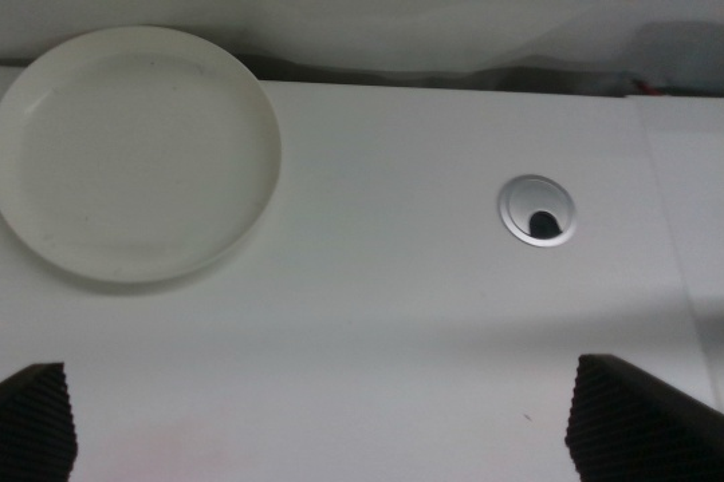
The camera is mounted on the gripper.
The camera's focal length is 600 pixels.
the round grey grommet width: 0.054 meters
